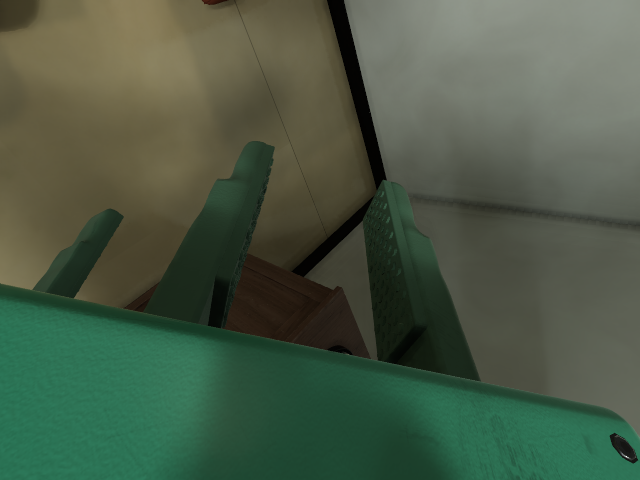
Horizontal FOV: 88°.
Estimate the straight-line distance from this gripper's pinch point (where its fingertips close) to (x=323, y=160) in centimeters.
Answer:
179.1

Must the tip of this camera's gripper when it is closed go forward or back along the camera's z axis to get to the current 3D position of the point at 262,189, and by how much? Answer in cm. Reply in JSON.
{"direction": "back", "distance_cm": 3.7}

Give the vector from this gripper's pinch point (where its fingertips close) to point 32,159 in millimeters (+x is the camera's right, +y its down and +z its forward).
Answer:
(-905, -224, 890)

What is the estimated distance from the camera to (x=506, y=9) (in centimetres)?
123.0

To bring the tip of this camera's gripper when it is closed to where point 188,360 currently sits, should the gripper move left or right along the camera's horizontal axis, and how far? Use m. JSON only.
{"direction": "left", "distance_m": 0.018}

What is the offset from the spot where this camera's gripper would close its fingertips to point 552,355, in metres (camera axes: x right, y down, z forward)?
(0.758, 0.406, 0.930)

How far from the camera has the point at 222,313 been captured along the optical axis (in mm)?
78

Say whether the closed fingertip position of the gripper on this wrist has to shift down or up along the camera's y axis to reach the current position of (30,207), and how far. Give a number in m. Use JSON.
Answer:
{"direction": "up", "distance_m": 0.075}

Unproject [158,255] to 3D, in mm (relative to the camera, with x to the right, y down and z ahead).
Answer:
(-667, 64, 1358)

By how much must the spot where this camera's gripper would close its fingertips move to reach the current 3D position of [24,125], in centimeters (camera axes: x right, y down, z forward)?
(-90.5, -32.1, 86.2)

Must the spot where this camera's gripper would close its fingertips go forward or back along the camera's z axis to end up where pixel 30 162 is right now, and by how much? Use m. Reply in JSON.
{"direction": "forward", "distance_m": 0.888}

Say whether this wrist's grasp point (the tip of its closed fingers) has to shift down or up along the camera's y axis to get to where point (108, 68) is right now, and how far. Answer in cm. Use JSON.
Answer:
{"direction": "up", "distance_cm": 55.5}

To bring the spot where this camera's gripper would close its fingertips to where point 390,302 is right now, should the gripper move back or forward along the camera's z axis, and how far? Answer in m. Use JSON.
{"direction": "back", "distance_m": 0.048}

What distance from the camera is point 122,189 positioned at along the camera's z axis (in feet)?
4.003

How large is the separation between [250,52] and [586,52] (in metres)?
1.291

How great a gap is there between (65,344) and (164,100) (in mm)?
1448

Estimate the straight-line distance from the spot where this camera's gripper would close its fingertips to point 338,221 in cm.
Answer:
193.8

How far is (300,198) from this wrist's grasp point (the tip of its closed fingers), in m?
1.694

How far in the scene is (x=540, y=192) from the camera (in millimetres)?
1555

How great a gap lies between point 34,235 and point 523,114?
75.01 inches
